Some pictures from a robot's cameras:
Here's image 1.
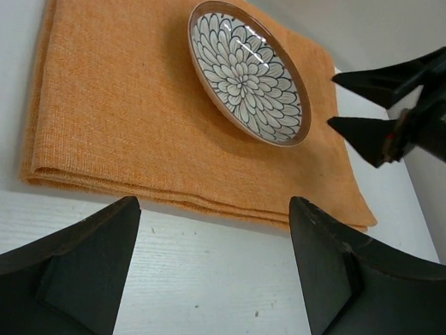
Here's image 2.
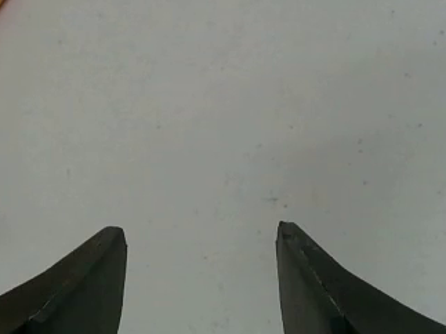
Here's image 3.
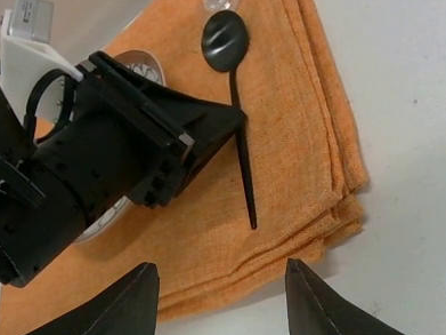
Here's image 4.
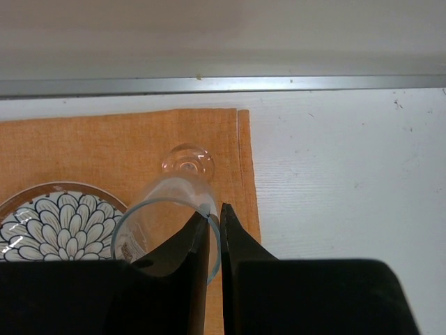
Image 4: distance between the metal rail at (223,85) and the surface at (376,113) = 8.9 inches.
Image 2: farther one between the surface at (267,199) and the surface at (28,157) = The surface at (28,157).
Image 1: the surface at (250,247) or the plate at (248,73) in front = The surface at (250,247).
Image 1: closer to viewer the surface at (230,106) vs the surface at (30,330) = The surface at (30,330).
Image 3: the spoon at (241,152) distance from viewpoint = 13.7 inches.
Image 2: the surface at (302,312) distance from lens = 4.0 inches.
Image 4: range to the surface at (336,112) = 15.5 inches.
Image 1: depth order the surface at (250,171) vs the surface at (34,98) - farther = The surface at (250,171).
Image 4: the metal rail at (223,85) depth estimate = 15.1 inches.
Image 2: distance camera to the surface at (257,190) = 12.3 inches.
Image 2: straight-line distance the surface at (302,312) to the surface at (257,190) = 8.3 inches.
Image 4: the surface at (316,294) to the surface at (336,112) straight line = 15.9 inches.
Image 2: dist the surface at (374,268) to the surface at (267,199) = 2.8 inches.
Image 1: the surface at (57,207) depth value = 9.4 inches.
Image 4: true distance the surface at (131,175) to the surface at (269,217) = 7.4 inches.
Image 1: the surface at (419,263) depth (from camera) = 3.0 inches.
